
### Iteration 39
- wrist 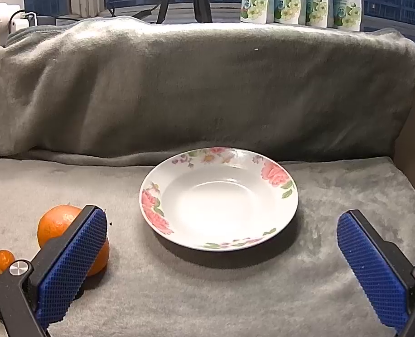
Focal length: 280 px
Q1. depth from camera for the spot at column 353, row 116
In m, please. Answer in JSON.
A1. {"value_m": 0.360}

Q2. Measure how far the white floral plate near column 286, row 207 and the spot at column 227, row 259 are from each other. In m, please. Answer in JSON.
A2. {"value_m": 0.085}

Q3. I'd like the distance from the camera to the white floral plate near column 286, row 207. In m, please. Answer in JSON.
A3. {"value_m": 0.290}

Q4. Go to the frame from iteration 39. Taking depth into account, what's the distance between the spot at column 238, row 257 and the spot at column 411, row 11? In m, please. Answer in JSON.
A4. {"value_m": 1.345}


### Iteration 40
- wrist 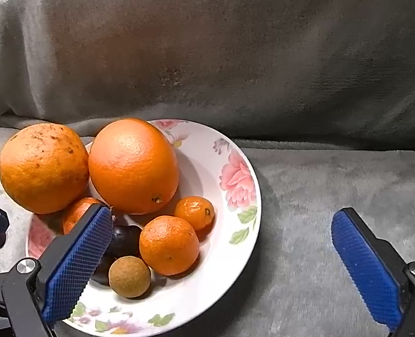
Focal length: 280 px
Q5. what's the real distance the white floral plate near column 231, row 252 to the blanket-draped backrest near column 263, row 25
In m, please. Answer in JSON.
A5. {"value_m": 0.142}

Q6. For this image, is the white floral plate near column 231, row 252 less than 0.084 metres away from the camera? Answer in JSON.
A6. {"value": false}

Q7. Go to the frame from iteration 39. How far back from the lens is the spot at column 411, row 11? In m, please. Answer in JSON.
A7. {"value_m": 0.871}

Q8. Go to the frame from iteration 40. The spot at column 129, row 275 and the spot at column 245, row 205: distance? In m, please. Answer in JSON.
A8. {"value_m": 0.082}

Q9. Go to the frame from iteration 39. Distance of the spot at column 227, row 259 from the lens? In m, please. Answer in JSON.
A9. {"value_m": 0.265}

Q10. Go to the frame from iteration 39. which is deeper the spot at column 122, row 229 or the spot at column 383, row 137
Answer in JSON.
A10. {"value": "spot at column 383, row 137"}

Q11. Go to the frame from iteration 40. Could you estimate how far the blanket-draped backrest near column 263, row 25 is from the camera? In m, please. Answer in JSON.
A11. {"value_m": 0.162}

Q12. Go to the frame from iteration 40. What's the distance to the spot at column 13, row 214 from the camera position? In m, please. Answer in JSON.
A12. {"value_m": 0.232}

